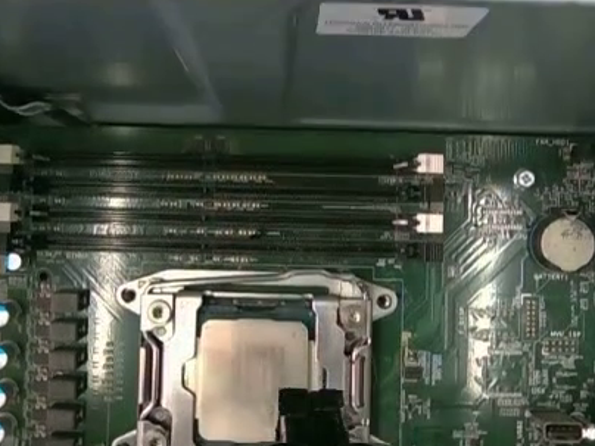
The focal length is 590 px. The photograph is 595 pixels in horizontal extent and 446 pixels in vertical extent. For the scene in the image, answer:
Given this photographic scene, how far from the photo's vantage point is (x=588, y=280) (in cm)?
22.2

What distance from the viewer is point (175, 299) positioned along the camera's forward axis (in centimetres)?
20.9

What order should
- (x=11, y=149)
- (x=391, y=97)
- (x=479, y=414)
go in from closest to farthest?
(x=391, y=97)
(x=11, y=149)
(x=479, y=414)

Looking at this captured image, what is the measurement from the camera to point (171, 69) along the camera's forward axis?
0.486 ft

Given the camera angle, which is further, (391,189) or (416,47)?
(391,189)

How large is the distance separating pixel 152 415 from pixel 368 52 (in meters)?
0.152

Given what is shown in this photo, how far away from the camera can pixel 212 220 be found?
0.214m

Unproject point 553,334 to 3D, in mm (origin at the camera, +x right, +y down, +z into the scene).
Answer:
(94, 41, 222)

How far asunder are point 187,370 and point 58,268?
0.199 ft

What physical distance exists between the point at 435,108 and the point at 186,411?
13.4 centimetres

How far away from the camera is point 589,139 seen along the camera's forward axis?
21.4 centimetres

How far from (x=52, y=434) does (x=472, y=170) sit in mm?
181

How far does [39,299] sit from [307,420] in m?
0.122

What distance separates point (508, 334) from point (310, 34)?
0.152 meters

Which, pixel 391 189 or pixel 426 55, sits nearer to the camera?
pixel 426 55

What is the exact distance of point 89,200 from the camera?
21.2 centimetres

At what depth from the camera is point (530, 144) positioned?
0.726ft

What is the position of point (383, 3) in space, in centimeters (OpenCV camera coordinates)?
(1.1, -2.8, 7.4)

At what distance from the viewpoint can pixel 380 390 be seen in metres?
0.218

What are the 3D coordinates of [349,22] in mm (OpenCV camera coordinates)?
(10, -37, 108)

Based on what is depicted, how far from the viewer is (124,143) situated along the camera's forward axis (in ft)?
0.701

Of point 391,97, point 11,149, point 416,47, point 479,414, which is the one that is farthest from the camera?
point 479,414

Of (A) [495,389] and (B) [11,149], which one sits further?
(A) [495,389]
